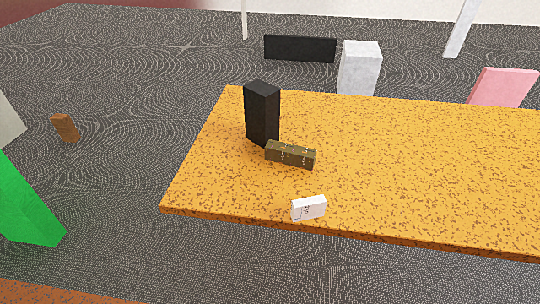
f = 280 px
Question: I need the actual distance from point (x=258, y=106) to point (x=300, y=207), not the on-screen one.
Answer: around 0.280 m

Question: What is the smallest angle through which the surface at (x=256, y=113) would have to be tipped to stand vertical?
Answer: around 0 deg

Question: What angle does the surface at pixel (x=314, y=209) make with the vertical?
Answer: around 0 deg

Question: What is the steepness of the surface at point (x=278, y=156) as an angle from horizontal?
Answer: around 90 deg

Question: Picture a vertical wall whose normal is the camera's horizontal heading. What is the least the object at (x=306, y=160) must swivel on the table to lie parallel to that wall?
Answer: around 19 deg

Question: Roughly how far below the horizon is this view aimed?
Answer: around 41 deg

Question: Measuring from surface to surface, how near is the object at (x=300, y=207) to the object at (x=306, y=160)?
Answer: around 0.119 m

